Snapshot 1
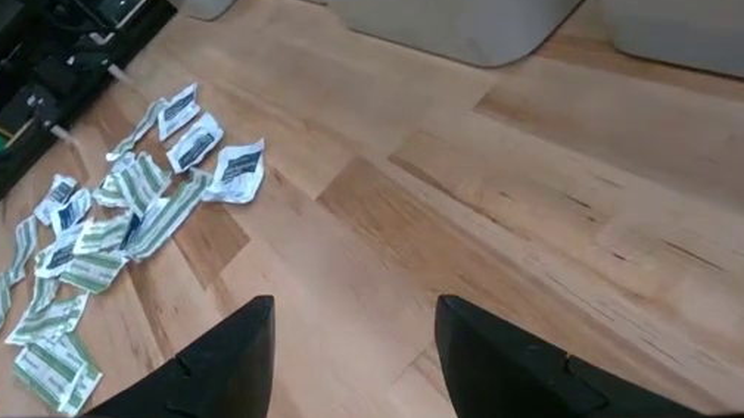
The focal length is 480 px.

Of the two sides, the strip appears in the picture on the left.
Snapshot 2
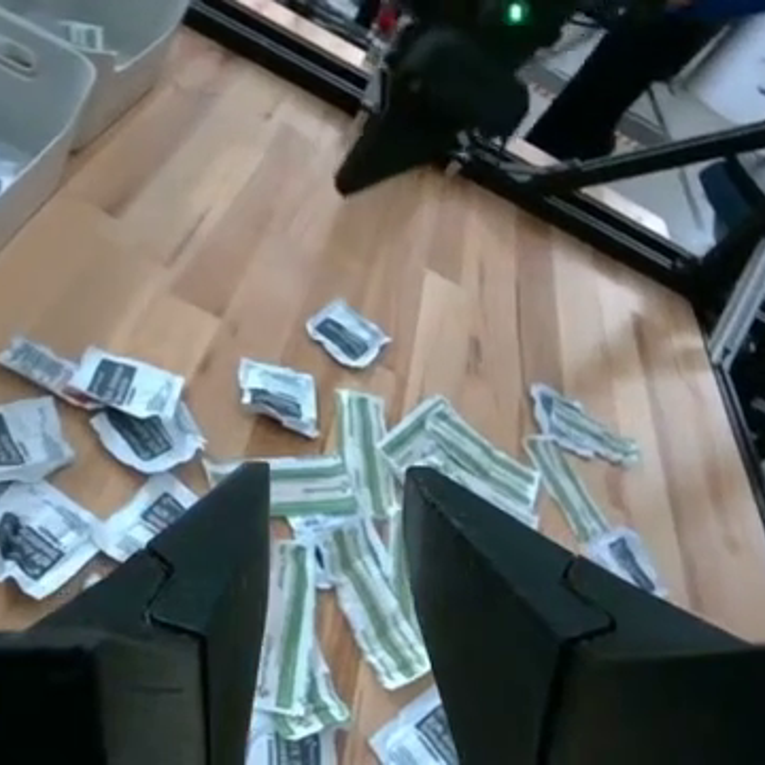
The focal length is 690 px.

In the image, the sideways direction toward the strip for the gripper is right.
